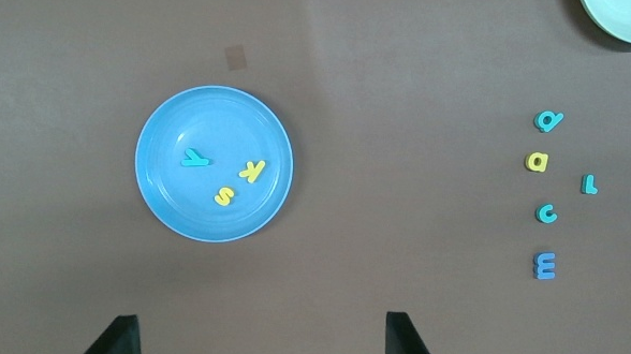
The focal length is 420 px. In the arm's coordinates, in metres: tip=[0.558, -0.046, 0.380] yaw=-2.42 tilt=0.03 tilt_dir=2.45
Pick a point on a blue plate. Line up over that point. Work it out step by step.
Blue plate: at (197, 143)
Where the gripper would land: (281, 179)
Gap right in the picture ≈ -0.107 m
Gap up in the picture ≈ 0.048 m
Picture right, in the arm's axes = (cos(yaw), sin(yaw)) = (cos(-2.42), sin(-2.42)) = (-0.751, -0.661)
Picture up, in the arm's axes = (-sin(yaw), cos(yaw)) = (0.661, -0.751)
Move = gap right × picture right + gap up × picture up = -0.107 × (-0.751, -0.661) + 0.048 × (0.661, -0.751) = (0.112, 0.035) m
Target = tip + move = (0.558, -0.046) + (0.112, 0.035) = (0.670, -0.011) m
Distance to move = √(0.112² + 0.035²) = 0.117 m
Lined up already (within 0.02 m)? 0.117 ≥ 0.02, so no
